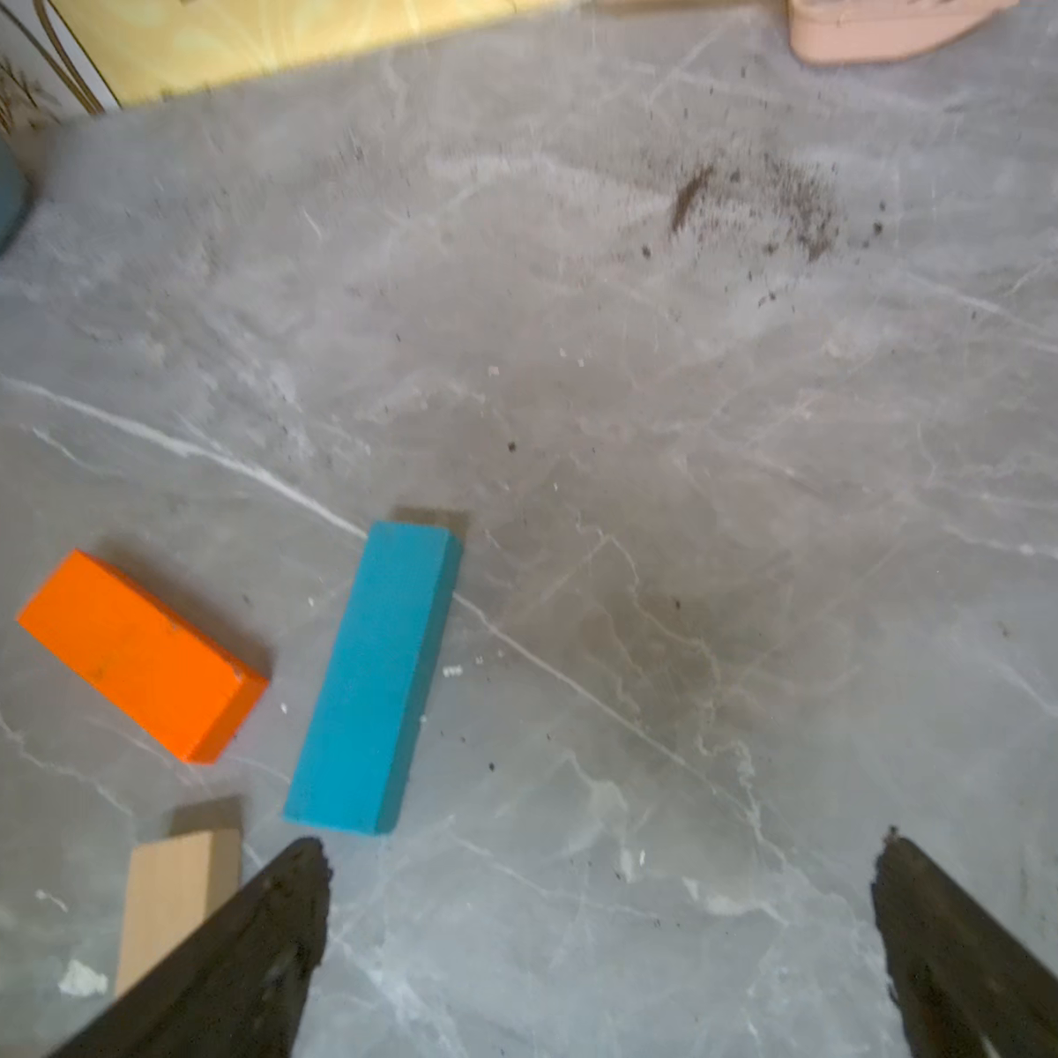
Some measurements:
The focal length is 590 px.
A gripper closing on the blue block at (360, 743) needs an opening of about 3.2cm.
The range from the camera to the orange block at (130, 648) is 20.0cm.
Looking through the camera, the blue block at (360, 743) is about 17.9cm away.
